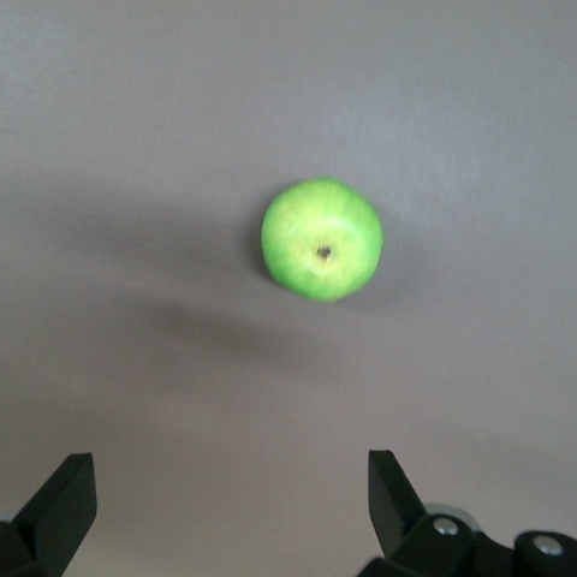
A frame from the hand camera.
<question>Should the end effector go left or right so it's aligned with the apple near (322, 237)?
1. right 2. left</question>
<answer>1</answer>
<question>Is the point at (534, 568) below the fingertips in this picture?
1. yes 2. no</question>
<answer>1</answer>
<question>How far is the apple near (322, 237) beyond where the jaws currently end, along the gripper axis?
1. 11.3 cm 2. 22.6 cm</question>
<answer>1</answer>
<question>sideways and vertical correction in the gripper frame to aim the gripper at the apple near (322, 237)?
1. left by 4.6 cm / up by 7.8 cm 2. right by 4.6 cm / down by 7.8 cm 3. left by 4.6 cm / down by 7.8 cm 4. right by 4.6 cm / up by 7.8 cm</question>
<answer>4</answer>
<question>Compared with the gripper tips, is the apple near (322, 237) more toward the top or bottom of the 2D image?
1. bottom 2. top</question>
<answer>2</answer>
